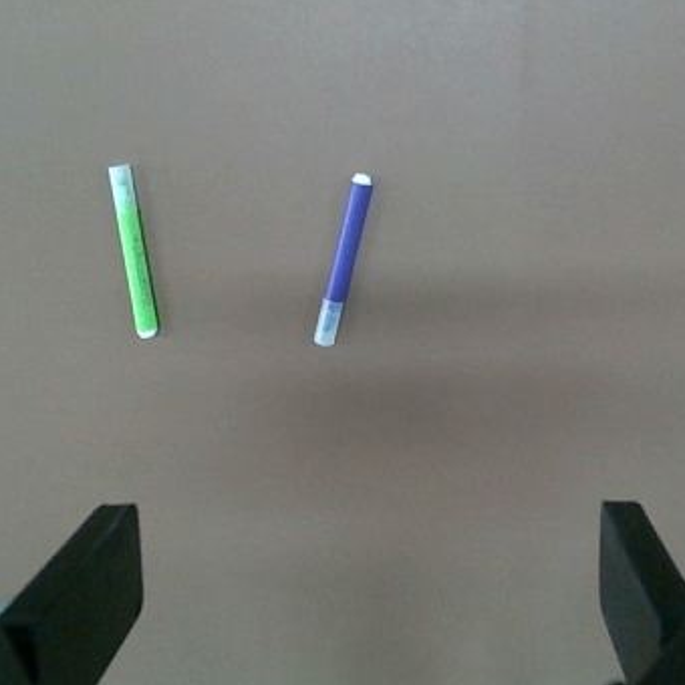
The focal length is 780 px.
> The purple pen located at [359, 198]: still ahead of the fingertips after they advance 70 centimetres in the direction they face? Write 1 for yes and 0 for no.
0
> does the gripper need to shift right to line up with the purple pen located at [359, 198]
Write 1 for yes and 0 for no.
0
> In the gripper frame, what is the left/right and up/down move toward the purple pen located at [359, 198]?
left by 3.5 centimetres and up by 4.7 centimetres
